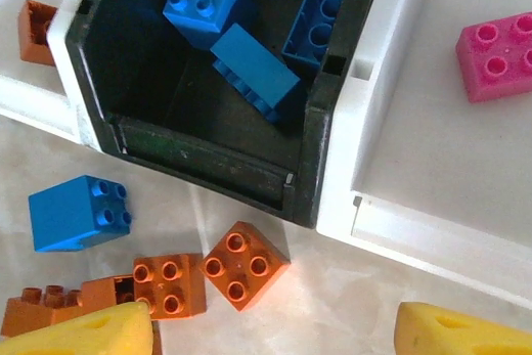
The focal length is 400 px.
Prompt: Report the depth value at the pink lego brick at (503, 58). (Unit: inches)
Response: 6.8 inches

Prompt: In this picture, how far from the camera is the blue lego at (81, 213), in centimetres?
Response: 20.9 centimetres

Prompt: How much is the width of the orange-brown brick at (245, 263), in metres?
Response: 0.033 metres

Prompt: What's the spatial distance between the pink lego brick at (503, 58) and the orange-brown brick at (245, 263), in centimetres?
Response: 14.9 centimetres

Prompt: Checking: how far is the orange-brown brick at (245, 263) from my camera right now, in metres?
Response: 0.194 metres

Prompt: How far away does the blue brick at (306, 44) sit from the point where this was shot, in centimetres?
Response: 20.5 centimetres

